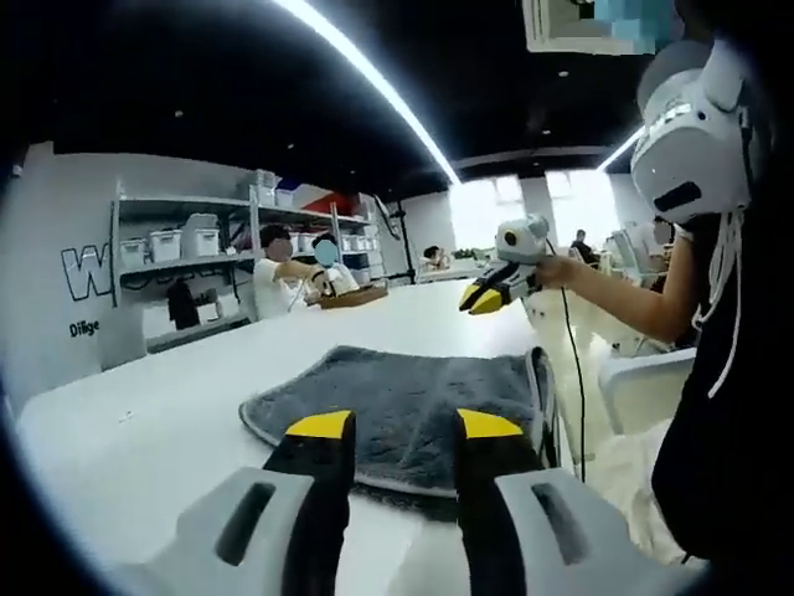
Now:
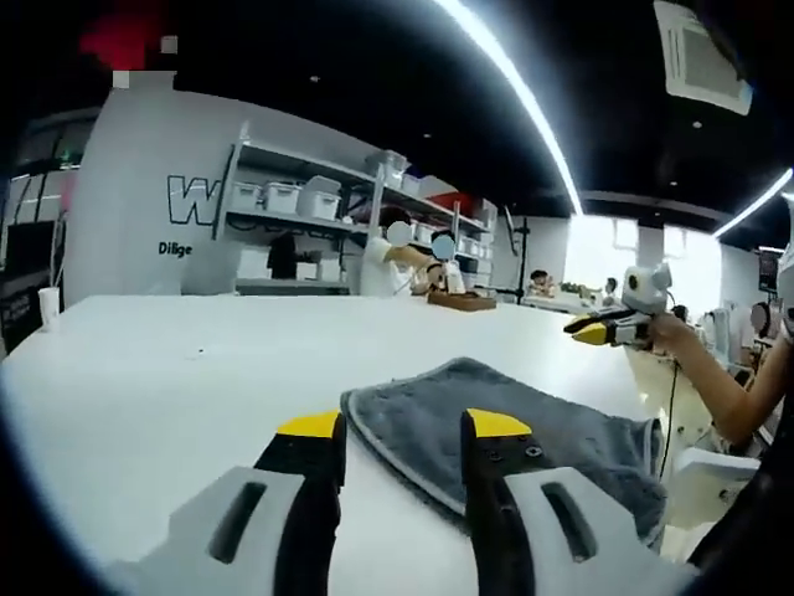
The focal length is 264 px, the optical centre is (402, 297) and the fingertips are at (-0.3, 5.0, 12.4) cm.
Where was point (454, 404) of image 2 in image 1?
[331, 390]
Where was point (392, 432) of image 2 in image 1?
[278, 426]
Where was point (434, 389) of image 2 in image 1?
[313, 382]
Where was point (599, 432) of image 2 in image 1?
[470, 375]
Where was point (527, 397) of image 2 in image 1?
[400, 365]
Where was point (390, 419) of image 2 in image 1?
[276, 416]
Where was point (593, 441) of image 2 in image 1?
[459, 385]
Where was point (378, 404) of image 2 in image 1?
[266, 406]
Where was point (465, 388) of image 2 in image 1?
[341, 373]
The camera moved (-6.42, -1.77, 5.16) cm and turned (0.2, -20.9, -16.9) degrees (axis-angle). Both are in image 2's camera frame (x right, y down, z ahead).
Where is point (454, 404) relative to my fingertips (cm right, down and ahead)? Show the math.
Same point in image 1: (331, 390)
Lens distortion: too large to triangulate
Depth ≈ 27.8 cm
Right of the camera ≈ 6.0 cm
Down from the camera ≈ 12.1 cm
From the fingertips = (right, down, depth) − fingertips = (6.0, 12.1, 27.8) − (-0.3, 5.0, 12.4) = (6.3, 7.1, 15.4) cm
Between the fingers? no
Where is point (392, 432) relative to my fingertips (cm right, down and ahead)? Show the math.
Same point in image 1: (278, 426)
Lens distortion: large, but it mostly cancels out here
Corrected for the turn = (278, 426) rotated by (-0.2, 20.9, 16.9) degrees = (353, 389)
Parallax in y = 389 − 432 = -43 px
Pixels from centre = 389 − 297 = 92 px
Depth = (focal length × move down − pixels from centre × move ahead) / parallax = (264 × (-1.77) − 92 × 5.16) / (-43) = (-467.28 − 474.72) / (-43) = -942 / (-43) = 21.9 cm
Right of the camera ≈ -0.9 cm
Down from the camera ≈ 12.4 cm
From the fingertips = (right, down, depth) − fingertips = (-0.9, 12.4, 21.9) − (-0.3, 5.0, 12.4) = (-0.6, 7.4, 9.5) cm
Between the fingers? no
